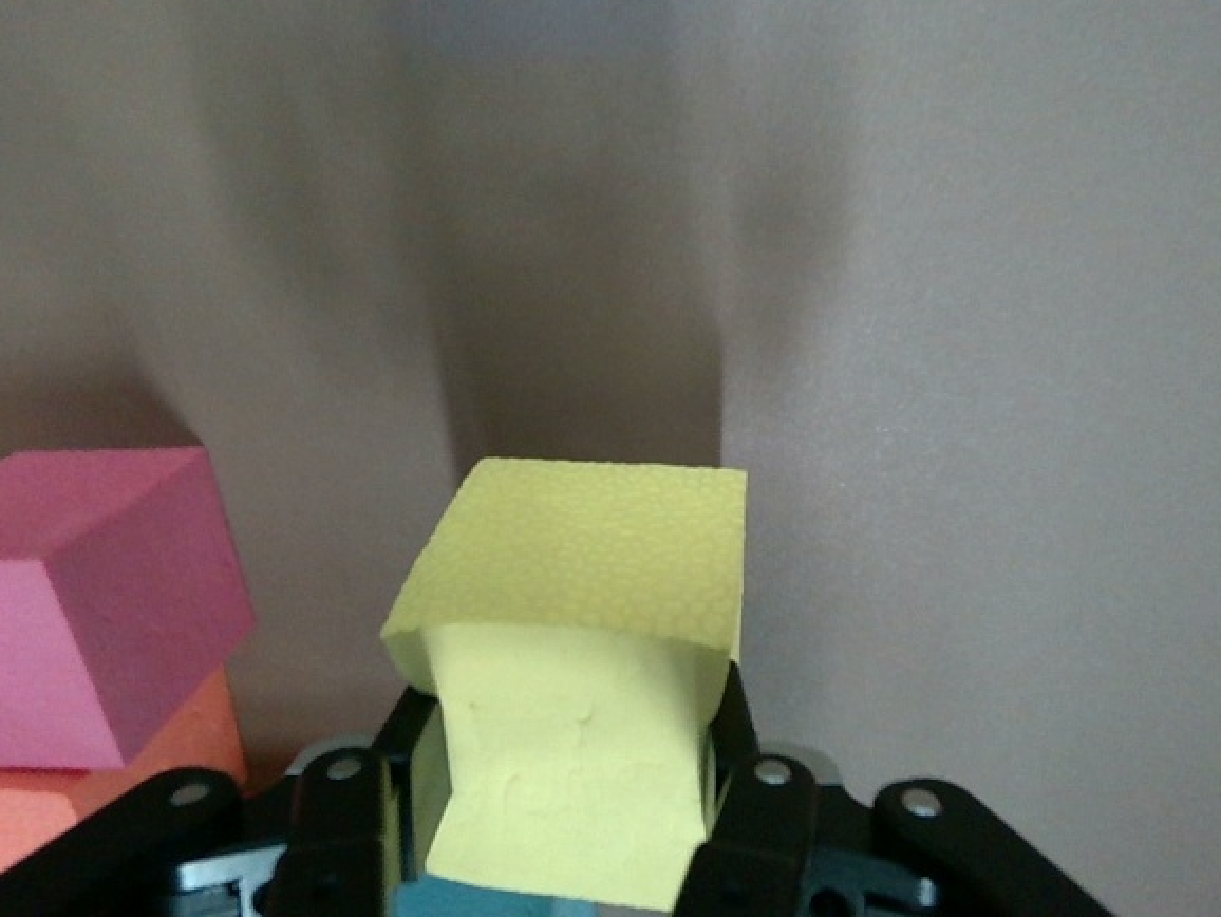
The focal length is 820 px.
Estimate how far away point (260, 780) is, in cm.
27.3
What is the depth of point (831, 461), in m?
0.206
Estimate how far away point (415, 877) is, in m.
0.124
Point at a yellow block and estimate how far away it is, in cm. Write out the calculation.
Location: (567, 611)
Opposite edges: (391, 651), (720, 692)
Size in the image = sqrt((720 - 391)^2 + (692 - 651)^2) = 332 px
Real size: about 5.4 cm
Depth = focal length * real size / size in the image = 820 * 5.4 / 332 = 13.3 cm
